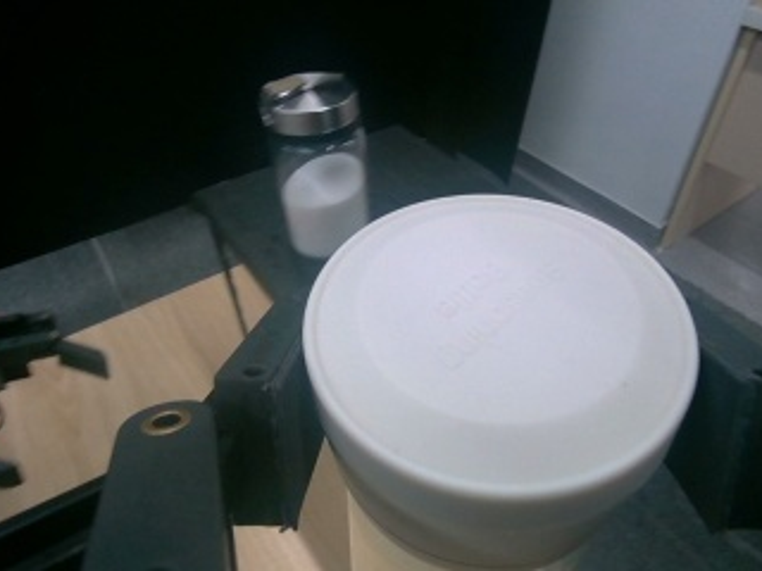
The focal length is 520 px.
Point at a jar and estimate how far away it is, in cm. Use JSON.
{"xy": [501, 381], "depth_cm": 7.6}
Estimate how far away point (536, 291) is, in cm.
8.7
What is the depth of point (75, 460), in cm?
52.7
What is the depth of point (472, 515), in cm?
6.9
